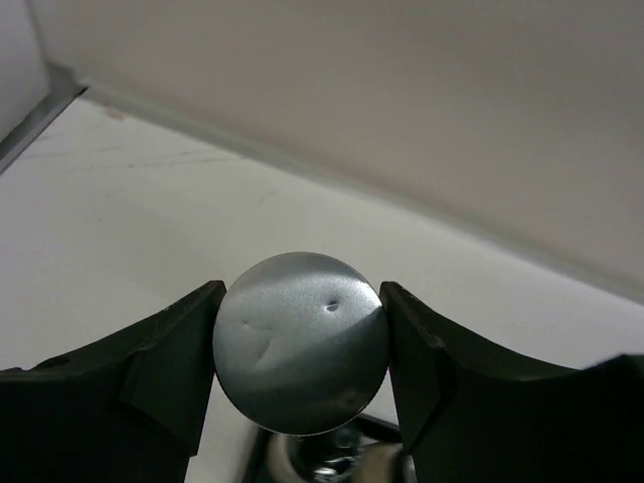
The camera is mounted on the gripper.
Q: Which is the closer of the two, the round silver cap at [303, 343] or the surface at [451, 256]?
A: The round silver cap at [303, 343]
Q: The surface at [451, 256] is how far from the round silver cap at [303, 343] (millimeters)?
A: 507 mm
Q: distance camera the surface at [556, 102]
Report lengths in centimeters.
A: 42.7 cm
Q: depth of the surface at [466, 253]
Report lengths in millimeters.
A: 598 mm
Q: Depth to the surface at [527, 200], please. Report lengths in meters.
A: 0.550 m
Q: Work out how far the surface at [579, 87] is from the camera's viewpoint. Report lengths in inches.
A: 16.1 in
